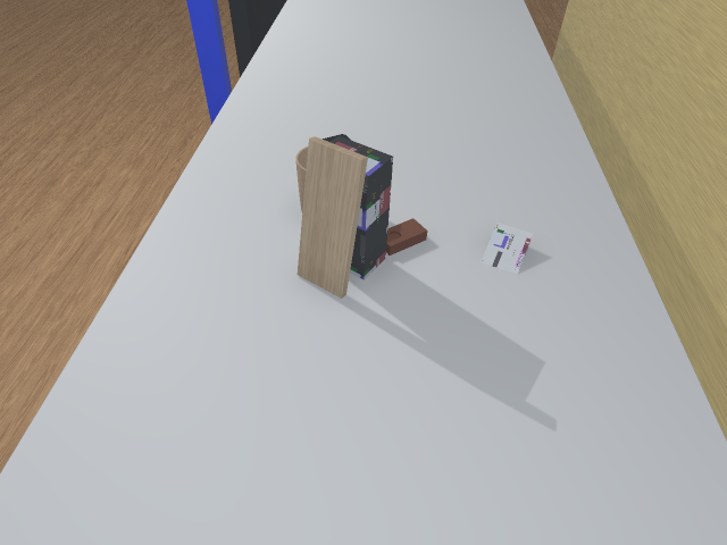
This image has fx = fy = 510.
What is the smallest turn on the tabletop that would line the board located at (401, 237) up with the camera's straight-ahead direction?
56 deg

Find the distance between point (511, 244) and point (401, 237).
14.6 centimetres

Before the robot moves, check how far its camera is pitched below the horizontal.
44 deg

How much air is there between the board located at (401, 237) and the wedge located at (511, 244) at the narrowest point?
7.9 centimetres

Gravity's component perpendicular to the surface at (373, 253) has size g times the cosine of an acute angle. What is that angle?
90 deg

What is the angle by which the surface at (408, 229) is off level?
0 deg

